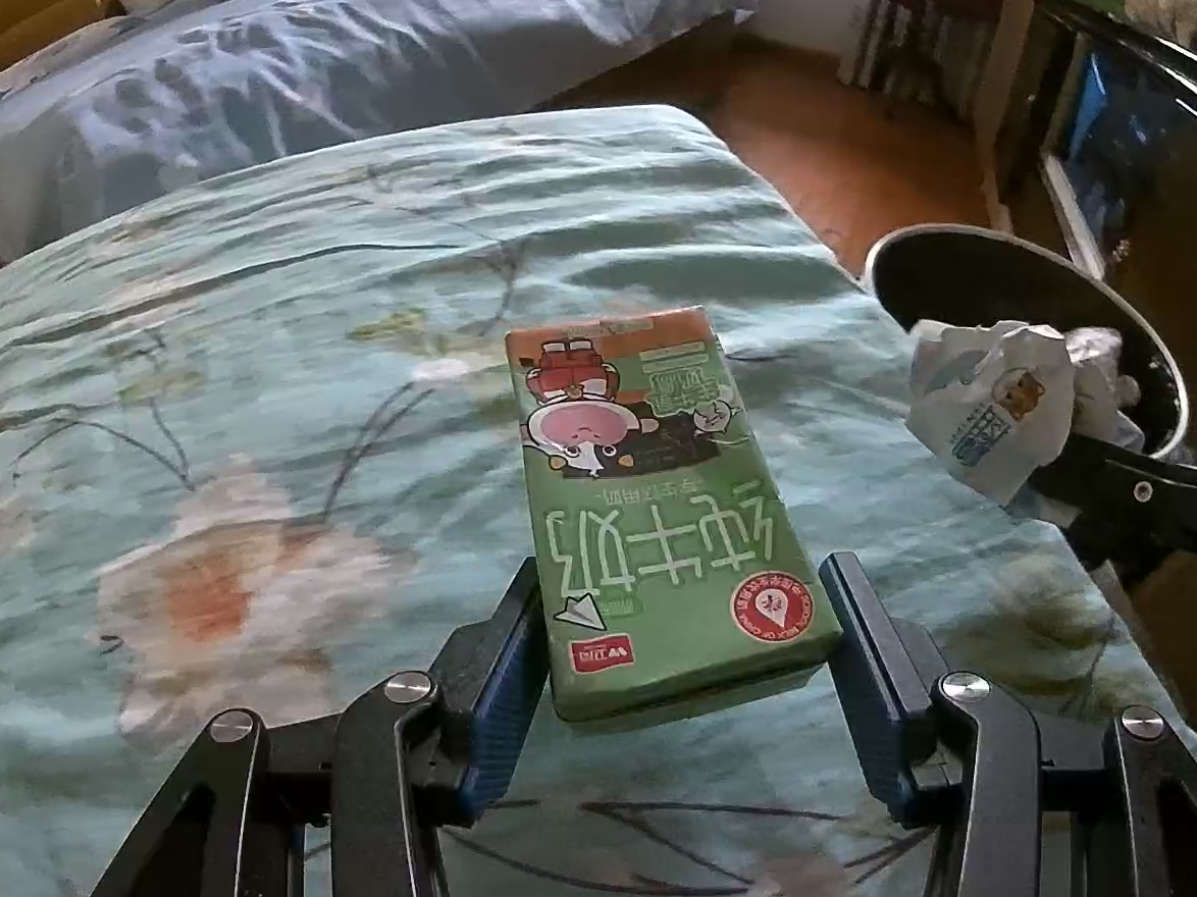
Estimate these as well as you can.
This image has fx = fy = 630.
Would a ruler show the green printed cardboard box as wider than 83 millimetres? No
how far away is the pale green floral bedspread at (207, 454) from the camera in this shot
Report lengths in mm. Somewhere near 174 millimetres.
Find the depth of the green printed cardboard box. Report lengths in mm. Estimated at 103 millimetres.
